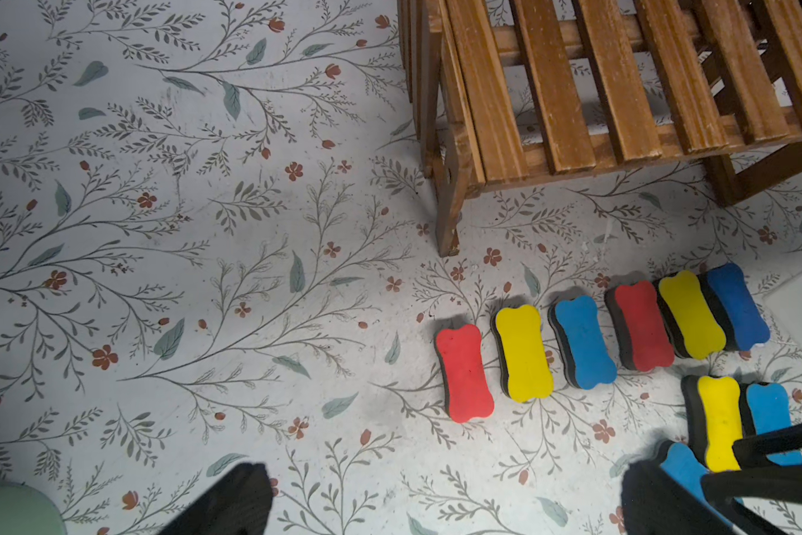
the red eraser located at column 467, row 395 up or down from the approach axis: down
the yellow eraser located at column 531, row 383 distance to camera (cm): 30
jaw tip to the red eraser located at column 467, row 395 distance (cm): 21
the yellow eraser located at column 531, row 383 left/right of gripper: right
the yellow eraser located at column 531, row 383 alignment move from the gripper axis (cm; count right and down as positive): 7, 13
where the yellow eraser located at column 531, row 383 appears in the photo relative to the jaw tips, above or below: above
